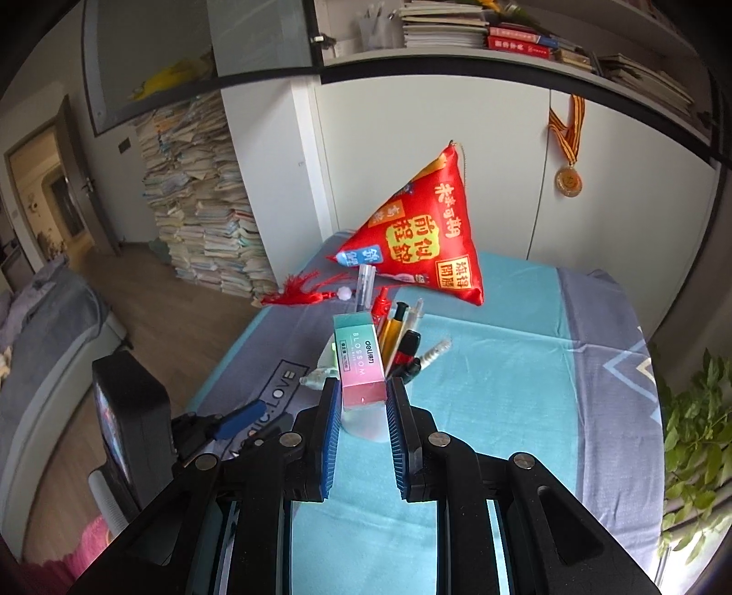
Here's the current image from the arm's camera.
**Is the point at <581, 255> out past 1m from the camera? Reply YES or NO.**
NO.

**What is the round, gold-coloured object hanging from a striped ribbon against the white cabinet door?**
A medal

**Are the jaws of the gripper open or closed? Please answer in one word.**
Open

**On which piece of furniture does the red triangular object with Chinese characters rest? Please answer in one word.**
Table

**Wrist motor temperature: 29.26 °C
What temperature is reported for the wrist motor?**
29.26 °C

